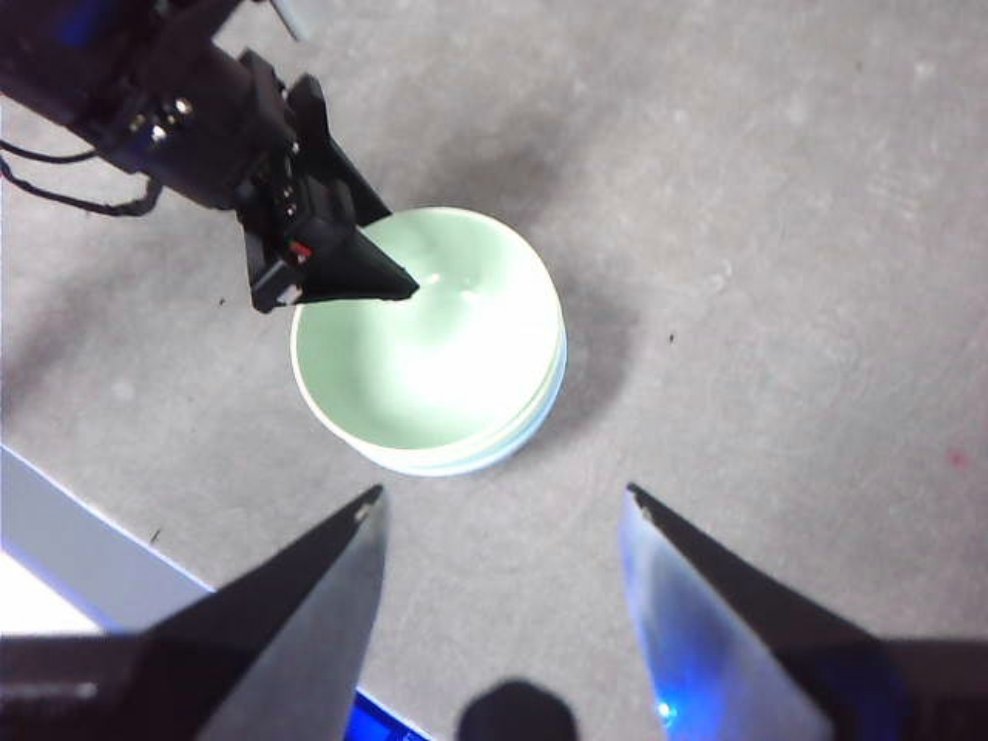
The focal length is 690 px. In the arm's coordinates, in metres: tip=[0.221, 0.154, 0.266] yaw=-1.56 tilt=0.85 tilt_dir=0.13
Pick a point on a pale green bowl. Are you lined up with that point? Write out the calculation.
Pale green bowl: pixel (417, 378)
Where the gripper would land if lowered vertically: (563, 641)
Offset right in the picture ≈ -0.079 m
Offset up in the picture ≈ 0.138 m
Picture right, in the arm's axes = (cos(yaw), sin(yaw)) = (cos(-1.56), sin(-1.56)) = (0.011, -1.000)
Picture up, in the arm's axes = (-sin(yaw), cos(yaw)) = (1.000, 0.011)
Move = offset right * picture right + offset up * picture up = -0.079 * (0.011, -1.000) + 0.138 * (1.000, 0.011) = (0.137, 0.081) m
Target = tip + move = (0.221, 0.154) + (0.137, 0.081) = (0.358, 0.235) m
Length of the move = sqrt(0.137^2 + 0.081^2) = 0.159 m
Lined up (within 0.02 m)? 0.159 >= 0.02, so no
